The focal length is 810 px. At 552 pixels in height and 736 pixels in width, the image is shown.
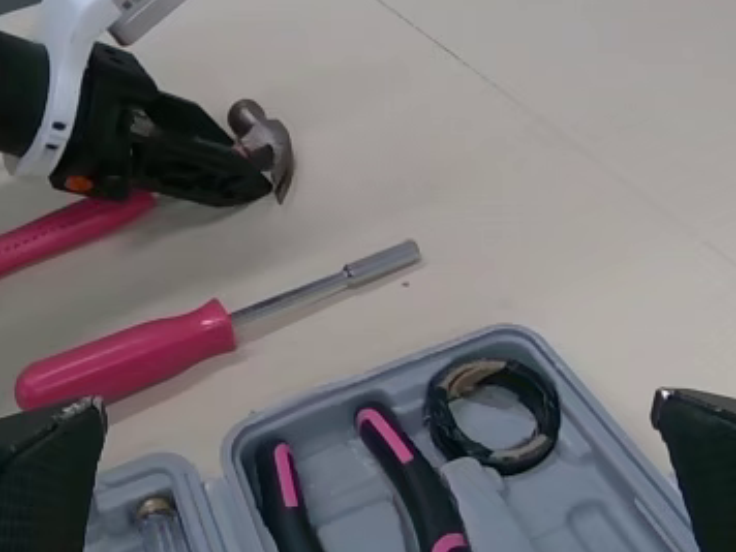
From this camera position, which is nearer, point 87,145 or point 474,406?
point 474,406

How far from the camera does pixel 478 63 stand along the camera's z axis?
1.588 feet

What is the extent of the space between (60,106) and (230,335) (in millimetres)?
115

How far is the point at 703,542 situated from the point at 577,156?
0.333 metres

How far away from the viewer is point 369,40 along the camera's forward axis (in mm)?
517

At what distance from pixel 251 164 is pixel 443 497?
0.206 m

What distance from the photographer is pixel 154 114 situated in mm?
354

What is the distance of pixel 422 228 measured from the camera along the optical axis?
1.238 ft

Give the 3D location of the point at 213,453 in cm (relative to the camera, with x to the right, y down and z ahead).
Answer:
(-5.7, 6.6, 29.0)

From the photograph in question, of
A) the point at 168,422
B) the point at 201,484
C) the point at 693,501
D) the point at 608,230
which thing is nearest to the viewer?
the point at 693,501

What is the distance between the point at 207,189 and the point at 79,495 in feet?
0.990

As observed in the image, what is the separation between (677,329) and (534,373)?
7.1cm

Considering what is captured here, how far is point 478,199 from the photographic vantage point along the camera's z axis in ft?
1.277

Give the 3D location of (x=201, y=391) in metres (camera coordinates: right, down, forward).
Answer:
(-0.066, 0.046, 0.312)

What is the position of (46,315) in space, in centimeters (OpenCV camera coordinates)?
(-14.5, 1.7, 35.3)

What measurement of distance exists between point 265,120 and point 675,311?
8.50 inches

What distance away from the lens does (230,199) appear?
387mm

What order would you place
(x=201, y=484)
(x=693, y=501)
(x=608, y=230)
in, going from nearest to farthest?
(x=693, y=501), (x=201, y=484), (x=608, y=230)

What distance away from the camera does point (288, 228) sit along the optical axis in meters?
0.385

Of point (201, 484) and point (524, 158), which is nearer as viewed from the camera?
point (201, 484)

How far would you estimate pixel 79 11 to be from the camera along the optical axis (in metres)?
0.313

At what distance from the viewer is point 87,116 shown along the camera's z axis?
0.331 m

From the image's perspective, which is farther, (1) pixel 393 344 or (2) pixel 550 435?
(1) pixel 393 344
